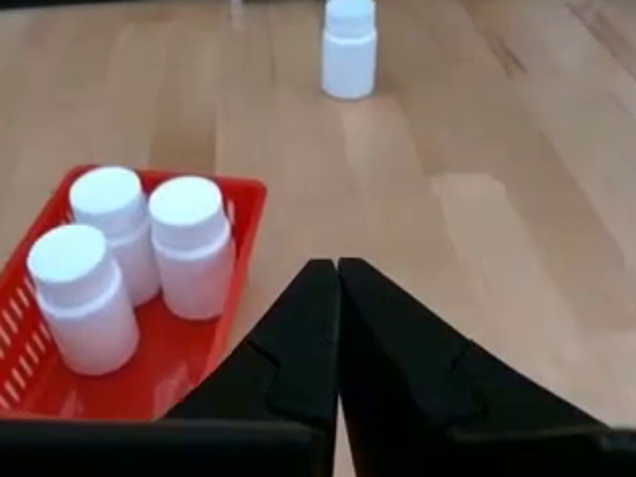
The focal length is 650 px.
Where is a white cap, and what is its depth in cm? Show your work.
Pixel: (107, 198)
Endpoints: (71, 201), (143, 201)
Apparent size = 143 - 71 = 72 px
Physical size ~ 3.6 cm
Distance = focal length * physical size / apparent size = 650 * 3.6 / 72 = 32.5 cm
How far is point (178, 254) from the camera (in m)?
0.324
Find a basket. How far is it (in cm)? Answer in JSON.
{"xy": [3, 377], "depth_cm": 29.6}
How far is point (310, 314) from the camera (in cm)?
8.1
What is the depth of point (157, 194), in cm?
32.7
